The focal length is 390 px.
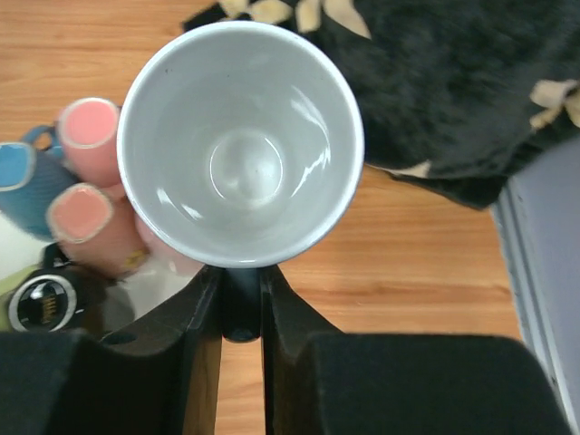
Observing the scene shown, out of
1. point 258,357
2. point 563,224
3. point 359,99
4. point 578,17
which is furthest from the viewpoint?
point 563,224

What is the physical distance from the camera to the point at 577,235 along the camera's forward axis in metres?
0.450

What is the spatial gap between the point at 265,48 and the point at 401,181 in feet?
1.318

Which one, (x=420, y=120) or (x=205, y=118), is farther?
(x=420, y=120)

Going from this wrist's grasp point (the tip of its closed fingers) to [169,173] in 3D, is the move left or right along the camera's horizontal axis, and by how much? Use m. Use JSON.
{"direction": "left", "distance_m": 0.020}

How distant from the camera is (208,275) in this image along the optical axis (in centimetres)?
11.7

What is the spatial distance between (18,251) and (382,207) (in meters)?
0.412

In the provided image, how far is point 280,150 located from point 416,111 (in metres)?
0.297

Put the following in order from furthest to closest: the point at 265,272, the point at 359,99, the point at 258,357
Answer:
the point at 359,99, the point at 258,357, the point at 265,272

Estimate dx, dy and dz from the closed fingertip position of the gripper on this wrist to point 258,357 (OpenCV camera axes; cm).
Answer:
(-1.4, 12.3, 24.6)

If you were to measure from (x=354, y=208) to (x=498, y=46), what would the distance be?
0.693 feet

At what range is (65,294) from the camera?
28.5 centimetres

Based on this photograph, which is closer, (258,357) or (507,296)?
(258,357)

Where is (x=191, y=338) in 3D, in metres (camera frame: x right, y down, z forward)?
(-0.019, 0.023, 0.073)

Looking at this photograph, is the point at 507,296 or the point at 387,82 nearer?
the point at 387,82

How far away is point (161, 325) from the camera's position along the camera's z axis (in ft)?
0.261

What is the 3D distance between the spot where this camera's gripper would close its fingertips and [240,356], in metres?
0.276

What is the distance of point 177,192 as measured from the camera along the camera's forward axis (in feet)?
0.402

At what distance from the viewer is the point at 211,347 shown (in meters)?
0.096

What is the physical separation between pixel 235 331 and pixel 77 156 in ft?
0.967

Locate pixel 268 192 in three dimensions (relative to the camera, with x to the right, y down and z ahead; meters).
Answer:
(-0.008, -0.009, 0.142)

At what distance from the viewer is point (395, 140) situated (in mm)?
428

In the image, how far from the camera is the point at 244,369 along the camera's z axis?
0.389 m

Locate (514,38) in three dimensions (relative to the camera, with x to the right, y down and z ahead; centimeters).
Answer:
(17.1, -13.8, 31.1)

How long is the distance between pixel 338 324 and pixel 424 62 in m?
0.268

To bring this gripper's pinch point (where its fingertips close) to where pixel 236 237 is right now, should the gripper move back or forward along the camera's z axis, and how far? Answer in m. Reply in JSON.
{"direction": "back", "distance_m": 0.027}

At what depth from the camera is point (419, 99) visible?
38.6 cm
